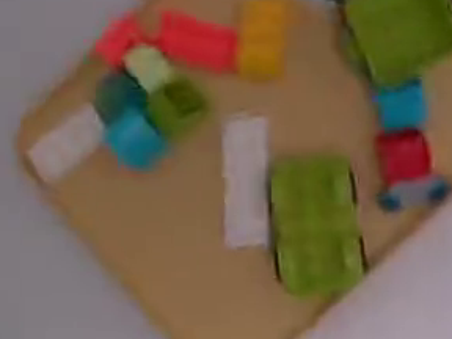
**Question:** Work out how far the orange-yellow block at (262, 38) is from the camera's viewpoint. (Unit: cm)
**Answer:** 44.2

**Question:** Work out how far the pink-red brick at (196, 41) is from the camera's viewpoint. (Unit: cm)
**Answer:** 45.6

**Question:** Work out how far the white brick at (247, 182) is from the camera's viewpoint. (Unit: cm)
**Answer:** 45.2

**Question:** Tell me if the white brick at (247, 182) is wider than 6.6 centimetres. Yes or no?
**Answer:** No.

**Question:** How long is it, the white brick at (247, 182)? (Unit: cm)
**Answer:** 9.8

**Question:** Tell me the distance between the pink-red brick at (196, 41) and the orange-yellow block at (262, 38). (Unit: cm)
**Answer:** 5.1

